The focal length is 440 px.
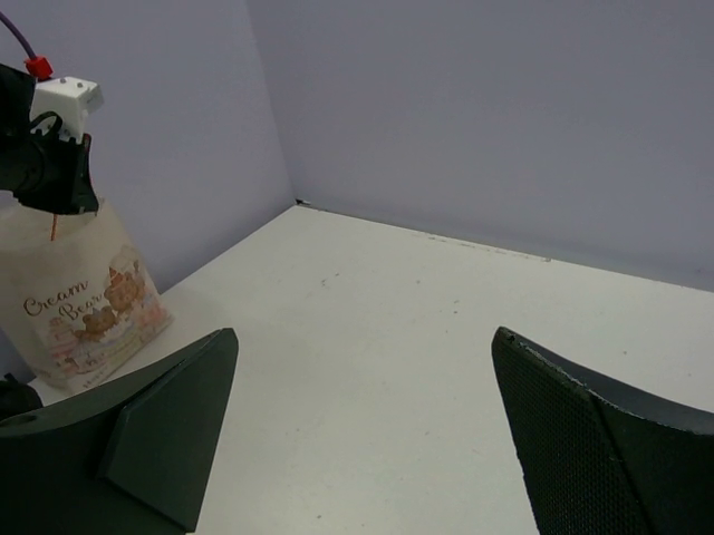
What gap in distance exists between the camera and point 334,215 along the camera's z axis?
3.527 feet

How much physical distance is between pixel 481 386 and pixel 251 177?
2.485 ft

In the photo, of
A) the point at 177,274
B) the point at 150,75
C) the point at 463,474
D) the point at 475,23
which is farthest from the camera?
the point at 177,274

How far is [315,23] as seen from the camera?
865mm

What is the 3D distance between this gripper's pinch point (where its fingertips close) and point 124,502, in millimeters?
85

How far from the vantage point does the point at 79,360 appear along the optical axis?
67.7 centimetres

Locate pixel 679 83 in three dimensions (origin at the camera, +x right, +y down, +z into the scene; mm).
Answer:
(424, -259, 586)

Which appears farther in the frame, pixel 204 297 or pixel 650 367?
pixel 204 297

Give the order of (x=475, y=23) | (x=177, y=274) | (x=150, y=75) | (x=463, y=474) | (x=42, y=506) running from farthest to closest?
(x=177, y=274), (x=150, y=75), (x=475, y=23), (x=463, y=474), (x=42, y=506)

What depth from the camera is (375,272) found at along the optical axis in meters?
0.852

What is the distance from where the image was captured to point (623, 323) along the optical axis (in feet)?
2.111

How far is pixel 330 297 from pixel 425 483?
394 millimetres

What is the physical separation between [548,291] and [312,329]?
15.72 inches

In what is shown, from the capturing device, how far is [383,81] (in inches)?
33.36

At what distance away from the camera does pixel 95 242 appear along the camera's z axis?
65.5 centimetres

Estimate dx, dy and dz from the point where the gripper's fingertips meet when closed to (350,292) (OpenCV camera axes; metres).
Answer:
(-0.027, 0.015, 0.664)

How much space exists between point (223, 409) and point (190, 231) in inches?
36.16

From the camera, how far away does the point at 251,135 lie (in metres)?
1.045

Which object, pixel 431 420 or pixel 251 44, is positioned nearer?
pixel 431 420

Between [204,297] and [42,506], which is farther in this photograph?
[204,297]

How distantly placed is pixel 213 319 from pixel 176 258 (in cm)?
23.3

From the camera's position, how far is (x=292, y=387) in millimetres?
648

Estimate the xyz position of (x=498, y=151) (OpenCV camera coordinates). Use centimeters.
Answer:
(23.8, -22.3, 78.9)

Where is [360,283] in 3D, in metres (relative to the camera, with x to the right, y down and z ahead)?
(-0.010, 0.017, 0.831)

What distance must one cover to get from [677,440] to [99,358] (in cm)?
80.6

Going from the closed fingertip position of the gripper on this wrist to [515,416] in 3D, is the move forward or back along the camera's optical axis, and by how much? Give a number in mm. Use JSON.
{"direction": "back", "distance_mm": 23}

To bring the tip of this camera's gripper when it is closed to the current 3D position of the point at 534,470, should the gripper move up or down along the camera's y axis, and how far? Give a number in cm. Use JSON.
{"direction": "down", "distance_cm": 3.3}
